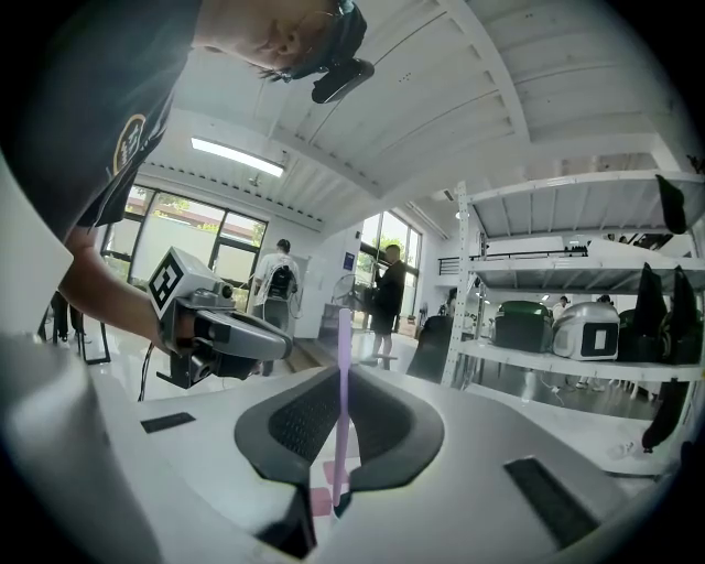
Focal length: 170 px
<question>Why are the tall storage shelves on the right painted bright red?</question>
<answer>The shelves on the right aren't red; they're white.</answer>
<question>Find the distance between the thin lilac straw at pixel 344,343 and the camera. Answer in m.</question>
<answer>The camera is separated from the thin lilac straw at pixel 344,343 by 0.11 m.</answer>
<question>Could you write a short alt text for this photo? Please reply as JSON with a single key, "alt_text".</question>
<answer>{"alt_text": "Fisheye view from a gripper in a bright white room, with a person leaning in at the left, shelves at the right and people standing in the background."}</answer>
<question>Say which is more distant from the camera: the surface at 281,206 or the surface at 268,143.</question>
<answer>Between the surface at 268,143 and the surface at 281,206, the one that lies farther from the camera is the surface at 281,206.</answer>
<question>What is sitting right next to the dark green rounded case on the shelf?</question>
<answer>A silvery-white rounded case</answer>
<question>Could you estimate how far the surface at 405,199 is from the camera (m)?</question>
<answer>From where the picture was taken, the surface at 405,199 is about 2.08 m away.</answer>
